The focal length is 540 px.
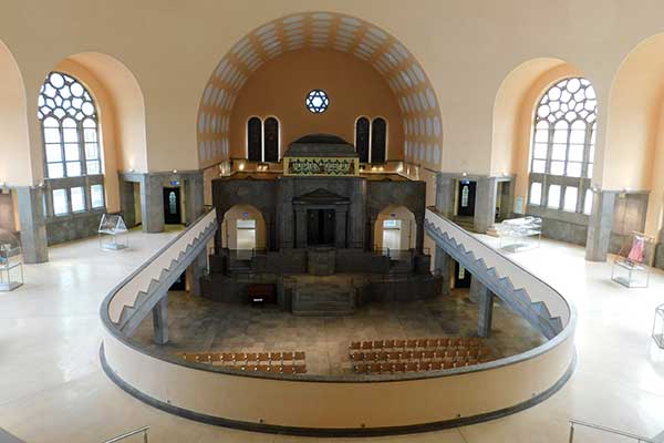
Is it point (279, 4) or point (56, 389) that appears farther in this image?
point (279, 4)

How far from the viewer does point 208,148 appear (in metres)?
25.1

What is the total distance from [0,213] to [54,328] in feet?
27.2

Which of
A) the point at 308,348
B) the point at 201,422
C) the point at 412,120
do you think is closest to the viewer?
the point at 201,422

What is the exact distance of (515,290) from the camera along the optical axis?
1521 cm

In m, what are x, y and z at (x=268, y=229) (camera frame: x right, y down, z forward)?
(-3.19, 0.42, 26.83)

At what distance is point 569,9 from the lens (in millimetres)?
19000

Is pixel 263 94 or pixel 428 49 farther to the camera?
pixel 263 94

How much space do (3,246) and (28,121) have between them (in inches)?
159

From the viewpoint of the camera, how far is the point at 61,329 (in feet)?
40.2

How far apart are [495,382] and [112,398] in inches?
256

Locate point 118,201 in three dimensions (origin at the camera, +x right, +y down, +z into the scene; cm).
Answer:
(-917, -88, 2308)

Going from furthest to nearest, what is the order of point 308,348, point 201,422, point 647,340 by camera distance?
point 308,348 > point 647,340 > point 201,422

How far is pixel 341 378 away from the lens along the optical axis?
845 centimetres

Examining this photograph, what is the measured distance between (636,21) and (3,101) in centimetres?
1997

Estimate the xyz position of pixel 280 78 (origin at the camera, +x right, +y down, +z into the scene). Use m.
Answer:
(-2.95, -8.22, 30.73)

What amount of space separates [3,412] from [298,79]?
82.3 ft

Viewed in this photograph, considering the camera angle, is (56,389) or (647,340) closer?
(56,389)

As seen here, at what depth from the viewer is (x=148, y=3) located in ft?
65.2

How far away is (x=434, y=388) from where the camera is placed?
28.2 ft

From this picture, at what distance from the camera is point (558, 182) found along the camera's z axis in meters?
22.5

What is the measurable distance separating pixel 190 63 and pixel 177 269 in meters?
8.86

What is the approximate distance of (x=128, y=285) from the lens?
12.9 m
